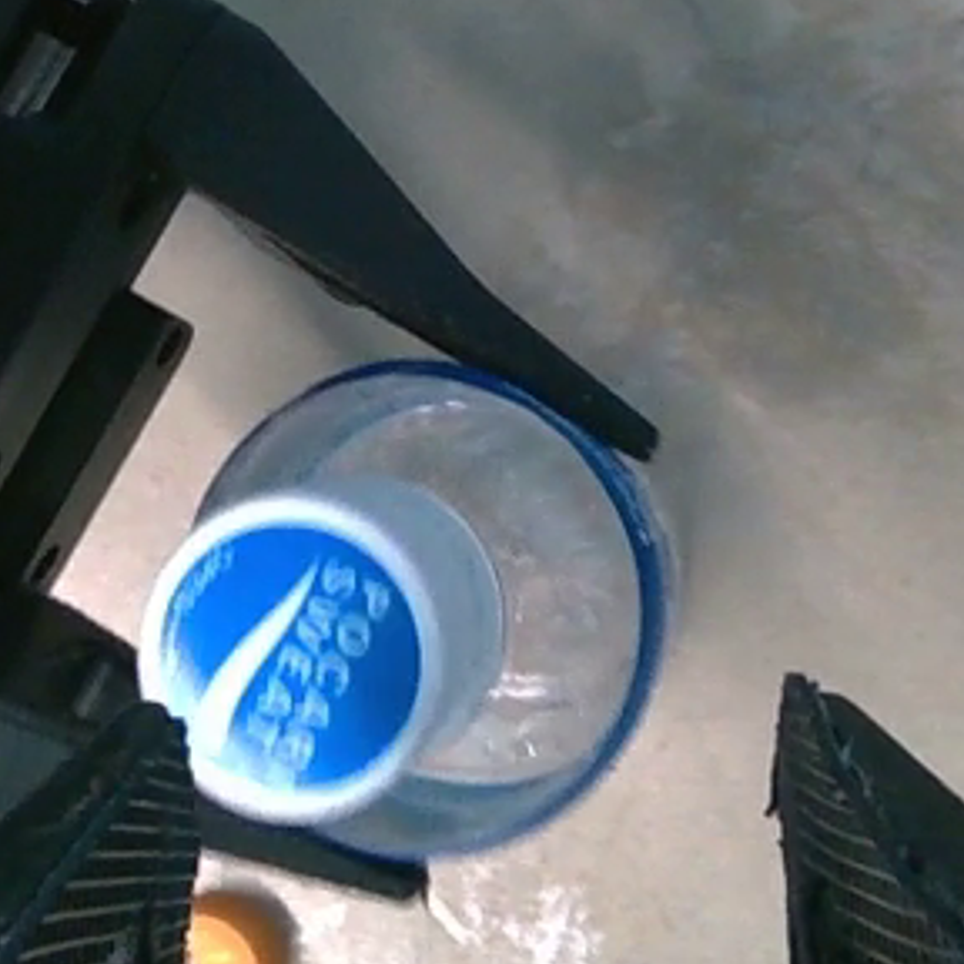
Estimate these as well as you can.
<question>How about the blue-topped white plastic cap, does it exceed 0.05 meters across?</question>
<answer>No</answer>
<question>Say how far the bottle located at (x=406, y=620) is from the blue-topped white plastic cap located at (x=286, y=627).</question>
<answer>The distance is about 0.011 meters.</answer>
